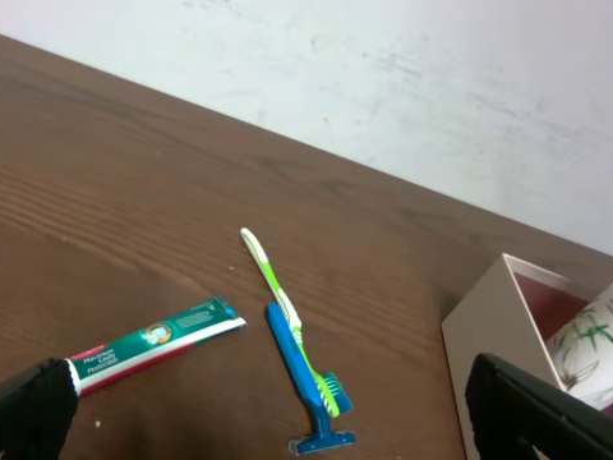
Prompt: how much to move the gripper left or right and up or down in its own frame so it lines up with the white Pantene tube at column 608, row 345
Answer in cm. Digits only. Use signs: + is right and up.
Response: (21.8, -10.6)

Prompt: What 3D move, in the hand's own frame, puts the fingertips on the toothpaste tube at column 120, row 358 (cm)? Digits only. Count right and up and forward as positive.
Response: (-8.1, -9.9, 11.1)

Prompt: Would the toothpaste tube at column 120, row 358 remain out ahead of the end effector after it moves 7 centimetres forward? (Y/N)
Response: Y

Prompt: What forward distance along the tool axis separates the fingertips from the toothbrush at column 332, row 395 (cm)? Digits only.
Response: 12.6

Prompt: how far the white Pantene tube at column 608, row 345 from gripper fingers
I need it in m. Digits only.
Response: 0.275

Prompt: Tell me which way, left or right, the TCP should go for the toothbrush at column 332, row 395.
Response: right

